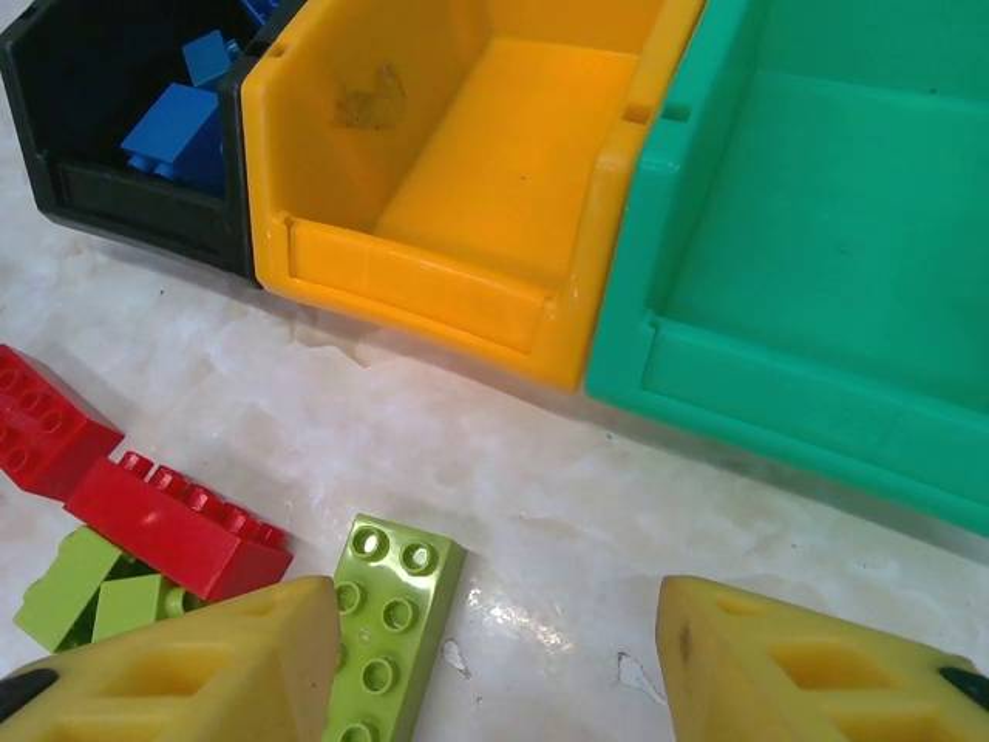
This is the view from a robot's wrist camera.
Which way should the lime brick @ [70, 595] be pushed to move it toward the nearest side edge of the photo, left or right?
left
Sliding the lime brick @ [70, 595] straight sideways out of the frame, which way is the shorter trip, right or left?
left
